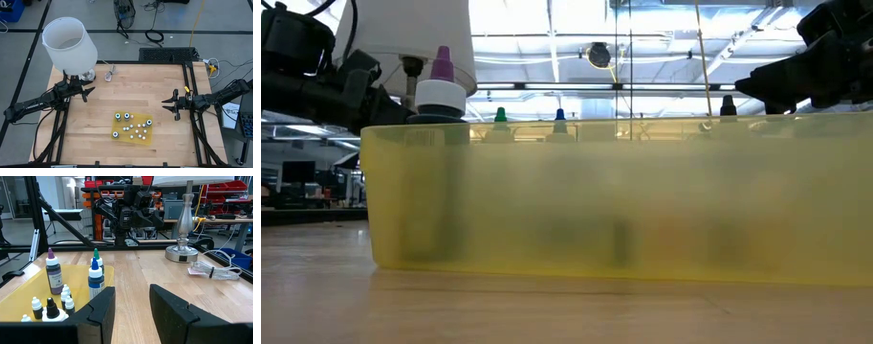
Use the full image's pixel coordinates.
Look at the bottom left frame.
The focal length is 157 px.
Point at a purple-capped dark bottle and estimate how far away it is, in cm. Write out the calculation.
Position in the image: (53, 274)
Edge pixels: (49, 247), (57, 294)
Apparent span = √((57 − 49)² + (294 − 247)²) = 48 px
Actual span ≈ 11.9 cm
Depth = focal length × actual span / apparent span = 157 × 11.9 / 48 = 38.9 cm
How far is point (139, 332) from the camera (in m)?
0.29
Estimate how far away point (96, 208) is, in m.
0.84
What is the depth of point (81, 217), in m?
2.73
